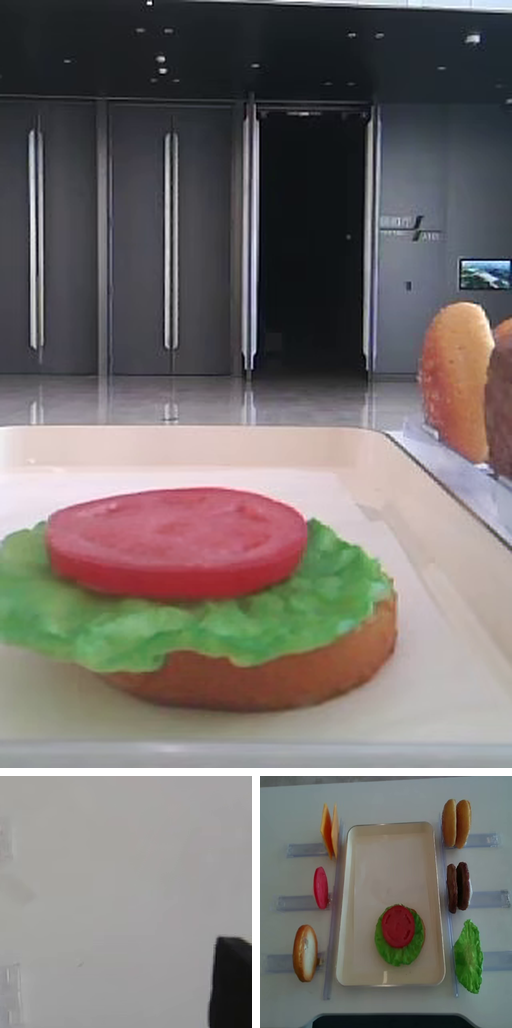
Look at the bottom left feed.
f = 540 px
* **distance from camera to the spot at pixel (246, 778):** 442 mm.
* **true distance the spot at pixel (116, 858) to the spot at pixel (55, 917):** 66 mm.
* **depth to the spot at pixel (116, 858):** 395 mm.
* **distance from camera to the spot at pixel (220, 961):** 119 mm.
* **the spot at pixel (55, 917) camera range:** 365 mm.
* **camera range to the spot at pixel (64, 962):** 348 mm.
